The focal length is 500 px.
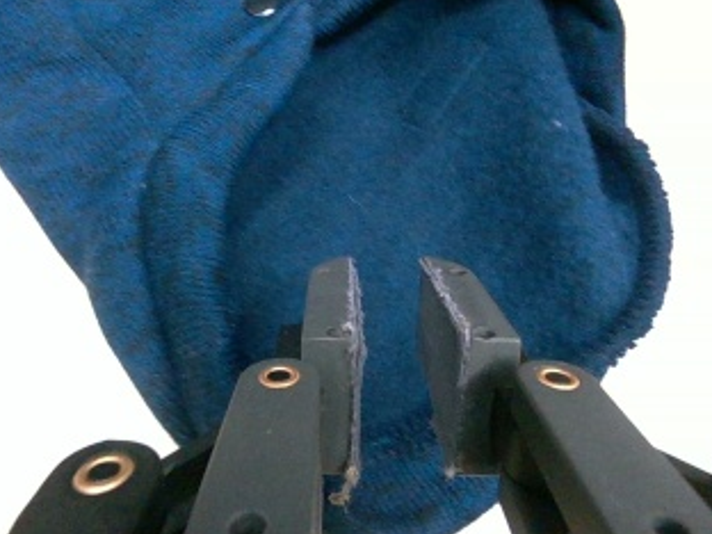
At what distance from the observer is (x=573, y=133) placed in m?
0.142

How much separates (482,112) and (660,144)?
0.281 feet

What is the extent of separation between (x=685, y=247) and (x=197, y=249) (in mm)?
167

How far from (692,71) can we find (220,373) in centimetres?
23.3

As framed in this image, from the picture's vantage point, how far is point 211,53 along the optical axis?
0.155 metres

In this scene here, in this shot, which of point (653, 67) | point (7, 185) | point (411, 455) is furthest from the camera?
point (653, 67)

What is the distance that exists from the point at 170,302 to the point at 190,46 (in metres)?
0.091

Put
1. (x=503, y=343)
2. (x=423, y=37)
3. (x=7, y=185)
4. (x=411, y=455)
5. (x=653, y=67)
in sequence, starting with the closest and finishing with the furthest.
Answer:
(x=503, y=343) → (x=411, y=455) → (x=7, y=185) → (x=423, y=37) → (x=653, y=67)

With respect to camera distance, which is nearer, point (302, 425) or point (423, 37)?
point (302, 425)

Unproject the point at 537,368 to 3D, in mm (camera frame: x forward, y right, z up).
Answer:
(73, 27, -15)

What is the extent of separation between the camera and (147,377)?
0.338ft

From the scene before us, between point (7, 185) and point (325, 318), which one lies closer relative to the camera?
point (325, 318)

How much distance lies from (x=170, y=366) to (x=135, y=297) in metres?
0.017

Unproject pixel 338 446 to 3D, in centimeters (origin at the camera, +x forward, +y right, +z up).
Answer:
(7.7, -0.3, -2.8)

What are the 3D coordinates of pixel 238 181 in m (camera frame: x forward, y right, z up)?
(0.152, -0.036, 0.026)

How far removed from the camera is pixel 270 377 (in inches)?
2.82

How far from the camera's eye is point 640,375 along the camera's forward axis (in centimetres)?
15.7

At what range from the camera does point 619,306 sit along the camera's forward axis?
123 mm

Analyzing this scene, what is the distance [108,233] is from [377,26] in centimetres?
12.2

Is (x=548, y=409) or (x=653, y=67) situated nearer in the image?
(x=548, y=409)

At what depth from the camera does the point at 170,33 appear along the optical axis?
0.156 metres

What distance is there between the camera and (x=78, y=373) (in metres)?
0.134

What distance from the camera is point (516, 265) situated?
13.6 cm
